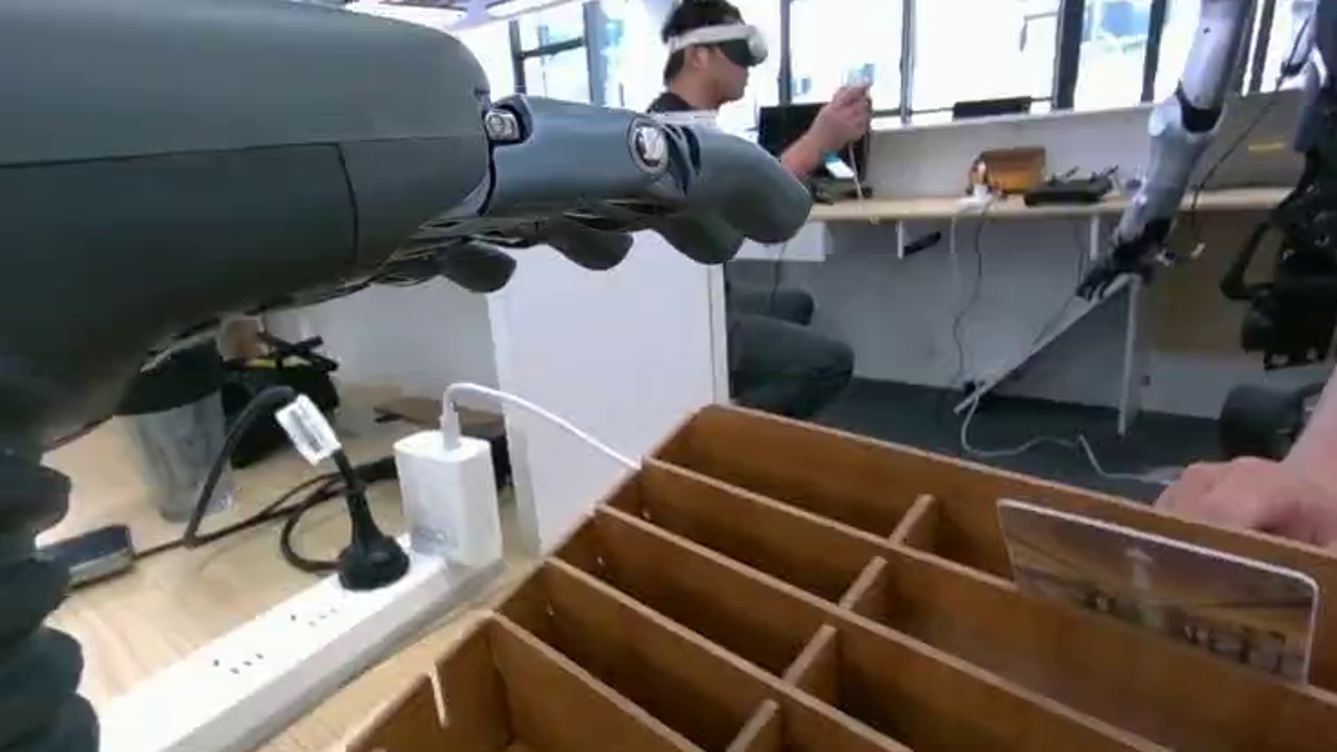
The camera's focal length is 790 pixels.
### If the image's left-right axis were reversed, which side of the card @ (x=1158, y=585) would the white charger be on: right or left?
right

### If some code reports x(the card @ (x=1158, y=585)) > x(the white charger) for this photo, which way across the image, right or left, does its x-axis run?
right

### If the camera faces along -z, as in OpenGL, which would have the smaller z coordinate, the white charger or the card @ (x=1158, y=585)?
the white charger

